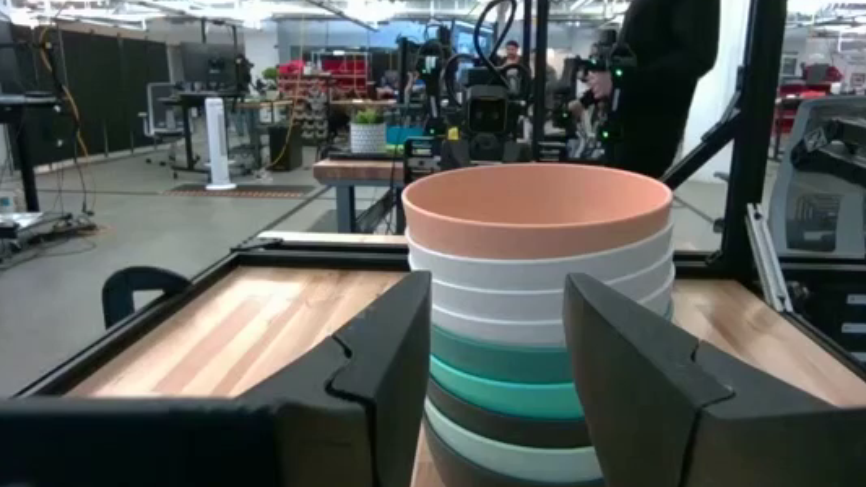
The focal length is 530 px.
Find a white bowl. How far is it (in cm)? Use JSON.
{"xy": [496, 275], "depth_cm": 24.0}
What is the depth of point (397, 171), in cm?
180.4
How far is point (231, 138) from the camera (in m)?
5.91
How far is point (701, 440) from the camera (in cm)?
5.9
